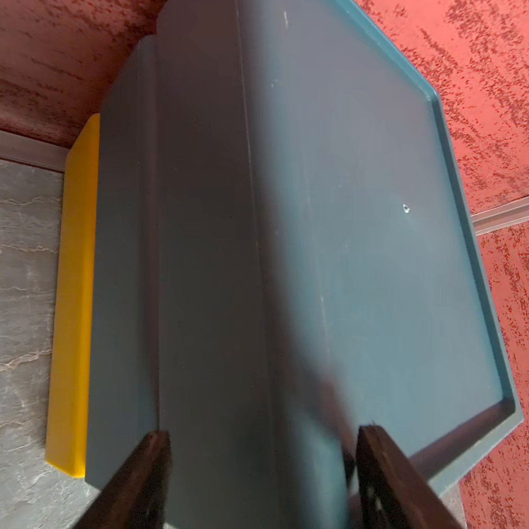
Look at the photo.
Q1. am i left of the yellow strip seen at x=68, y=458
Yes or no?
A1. no

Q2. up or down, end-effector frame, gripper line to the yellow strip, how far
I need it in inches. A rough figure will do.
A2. down 4 in

